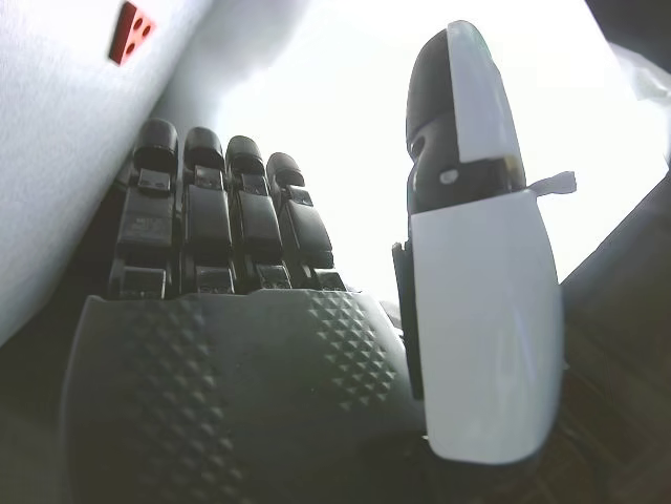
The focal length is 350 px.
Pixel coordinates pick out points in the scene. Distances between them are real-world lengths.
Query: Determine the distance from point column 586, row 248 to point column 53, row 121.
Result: The direct distance between point column 586, row 248 and point column 53, row 121 works out to 830 millimetres.
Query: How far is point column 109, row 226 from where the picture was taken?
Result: From the lens, point column 109, row 226 is about 562 millimetres away.
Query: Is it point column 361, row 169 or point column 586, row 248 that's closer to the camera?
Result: For point column 361, row 169 versus point column 586, row 248, closer to the camera is point column 361, row 169.
